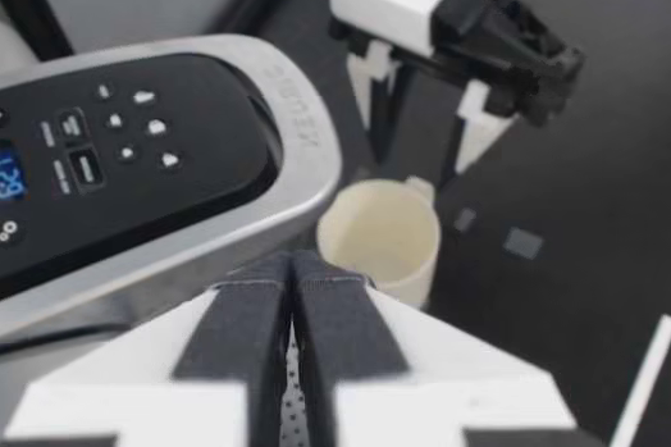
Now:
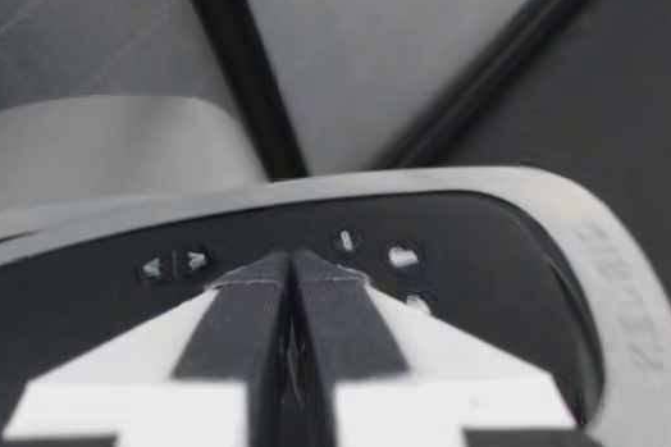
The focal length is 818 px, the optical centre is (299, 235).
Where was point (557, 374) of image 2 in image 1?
[251, 156]
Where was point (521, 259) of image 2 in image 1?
[226, 90]
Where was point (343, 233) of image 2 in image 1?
[101, 88]
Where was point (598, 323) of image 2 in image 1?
[280, 125]
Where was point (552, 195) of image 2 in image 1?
[247, 50]
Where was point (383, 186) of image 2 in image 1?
[128, 55]
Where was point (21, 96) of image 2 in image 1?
out of view
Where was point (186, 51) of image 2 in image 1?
out of view
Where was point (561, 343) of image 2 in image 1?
[253, 138]
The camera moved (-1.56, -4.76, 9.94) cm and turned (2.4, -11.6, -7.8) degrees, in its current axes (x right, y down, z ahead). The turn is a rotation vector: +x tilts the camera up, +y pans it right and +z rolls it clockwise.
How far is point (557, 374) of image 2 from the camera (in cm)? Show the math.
Same point in image 1: (251, 156)
Lens distortion: small
Without the rotation = (251, 156) rotated by (-2.4, 11.6, 7.8) degrees = (426, 195)
Parallax in y = 195 − 374 = -179 px
Pixels from centre = 195 − 235 = -40 px
Depth = (focal length × move down − pixels from centre × move ahead) / parallax = (818 × (-4.76) − (-40) × 9.94) / (-179) = (-3893.68 − (-397.6)) / (-179) = -3496.08 / (-179) = 19.5 cm
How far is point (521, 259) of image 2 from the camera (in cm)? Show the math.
Same point in image 1: (226, 90)
Lens distortion: small
Without the rotation = (226, 90) rotated by (-2.4, 11.6, 7.8) degrees = (410, 127)
Parallax in y = 127 − 259 = -132 px
Pixels from centre = 127 − 235 = -108 px
Depth = (focal length × move down − pixels from centre × move ahead) / parallax = (818 × (-4.76) − (-108) × 9.94) / (-132) = (-3893.68 − (-1073.52)) / (-132) = -2820.16 / (-132) = 21.4 cm
